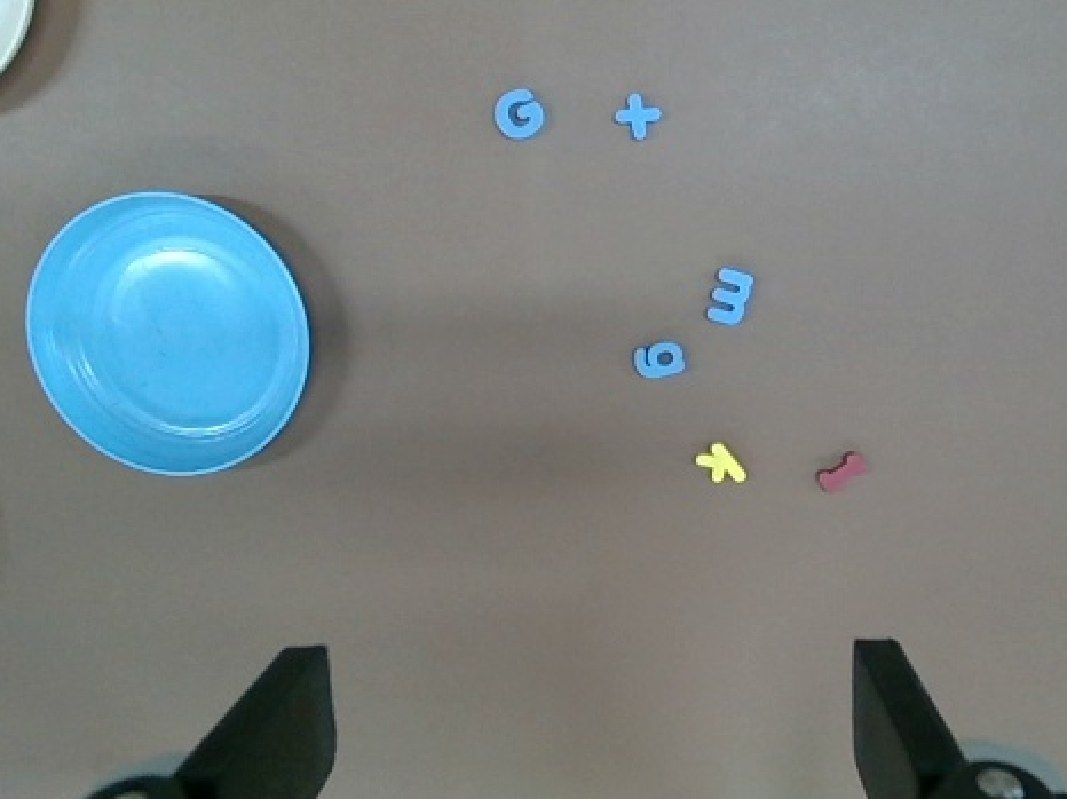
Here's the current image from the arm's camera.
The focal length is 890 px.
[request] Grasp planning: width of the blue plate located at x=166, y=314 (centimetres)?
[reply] approximately 19.8 cm
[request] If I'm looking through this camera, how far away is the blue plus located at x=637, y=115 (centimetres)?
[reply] approximately 59.1 cm
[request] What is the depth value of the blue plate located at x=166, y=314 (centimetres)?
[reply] approximately 61.8 cm
